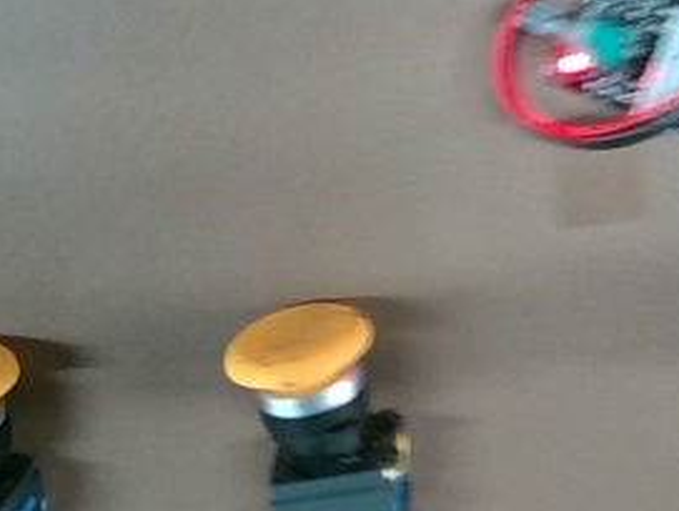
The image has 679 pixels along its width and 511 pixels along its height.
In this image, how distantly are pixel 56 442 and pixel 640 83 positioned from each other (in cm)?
19.9

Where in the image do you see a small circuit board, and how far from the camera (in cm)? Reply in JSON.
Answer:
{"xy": [660, 56], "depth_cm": 23.7}

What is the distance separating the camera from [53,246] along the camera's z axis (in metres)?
0.280

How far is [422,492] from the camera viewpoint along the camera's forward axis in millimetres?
295

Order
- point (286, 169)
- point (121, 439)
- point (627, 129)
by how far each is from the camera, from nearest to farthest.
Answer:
point (627, 129)
point (286, 169)
point (121, 439)

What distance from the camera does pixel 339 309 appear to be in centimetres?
27.3

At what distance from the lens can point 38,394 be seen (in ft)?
0.972

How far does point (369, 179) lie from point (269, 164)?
0.091 ft

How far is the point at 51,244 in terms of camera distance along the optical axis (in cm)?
28.0

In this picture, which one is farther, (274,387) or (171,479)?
(171,479)

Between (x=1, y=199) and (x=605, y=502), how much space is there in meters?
0.196

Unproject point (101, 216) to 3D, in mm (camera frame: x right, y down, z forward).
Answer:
(-66, -11, 276)

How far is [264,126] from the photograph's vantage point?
26.3cm

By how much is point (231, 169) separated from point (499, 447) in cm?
11.3

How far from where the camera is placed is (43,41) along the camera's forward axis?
10.26 inches

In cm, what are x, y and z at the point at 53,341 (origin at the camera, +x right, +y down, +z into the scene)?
(-8.3, 2.5, 29.0)

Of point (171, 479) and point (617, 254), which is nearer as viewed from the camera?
point (617, 254)

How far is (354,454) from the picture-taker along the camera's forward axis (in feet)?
0.876
